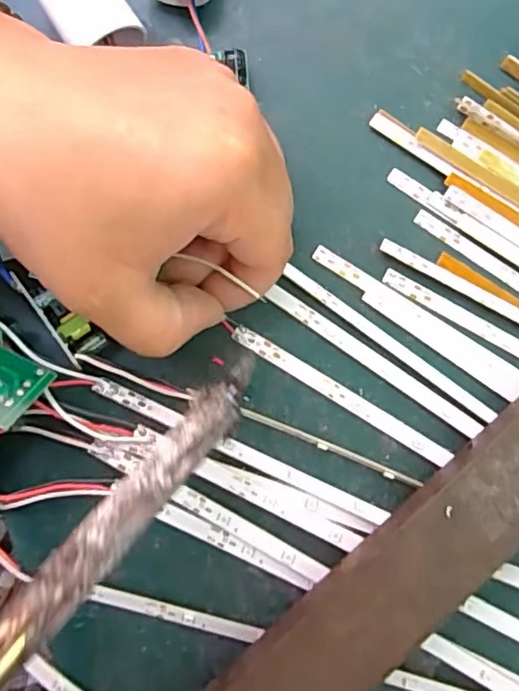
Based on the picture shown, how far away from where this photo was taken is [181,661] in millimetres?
218

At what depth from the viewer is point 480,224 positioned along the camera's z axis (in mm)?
202

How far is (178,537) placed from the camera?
0.716ft

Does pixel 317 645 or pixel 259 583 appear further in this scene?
pixel 259 583

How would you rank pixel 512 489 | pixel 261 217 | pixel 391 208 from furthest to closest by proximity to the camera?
1. pixel 391 208
2. pixel 512 489
3. pixel 261 217

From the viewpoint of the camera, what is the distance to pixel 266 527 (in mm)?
213

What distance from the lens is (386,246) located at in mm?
206

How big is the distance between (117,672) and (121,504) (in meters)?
0.088

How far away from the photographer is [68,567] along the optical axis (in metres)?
0.156

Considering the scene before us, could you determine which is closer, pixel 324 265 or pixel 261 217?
pixel 261 217

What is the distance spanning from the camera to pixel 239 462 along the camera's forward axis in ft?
0.697

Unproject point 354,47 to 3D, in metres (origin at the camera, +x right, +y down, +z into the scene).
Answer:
(0.039, -0.123, 0.208)

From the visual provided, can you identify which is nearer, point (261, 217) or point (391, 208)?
point (261, 217)

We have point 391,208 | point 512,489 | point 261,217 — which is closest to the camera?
point 261,217

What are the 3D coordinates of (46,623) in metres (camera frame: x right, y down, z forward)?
(-0.047, 0.060, 0.152)

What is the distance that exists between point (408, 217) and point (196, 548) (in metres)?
0.140

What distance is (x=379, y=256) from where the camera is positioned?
20.9 centimetres

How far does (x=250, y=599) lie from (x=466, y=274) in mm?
136

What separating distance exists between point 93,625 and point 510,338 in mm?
175

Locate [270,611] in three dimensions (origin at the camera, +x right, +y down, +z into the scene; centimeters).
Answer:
(0.6, 8.5, 21.6)

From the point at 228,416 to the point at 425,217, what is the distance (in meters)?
0.106

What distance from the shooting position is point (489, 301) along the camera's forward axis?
20.4cm
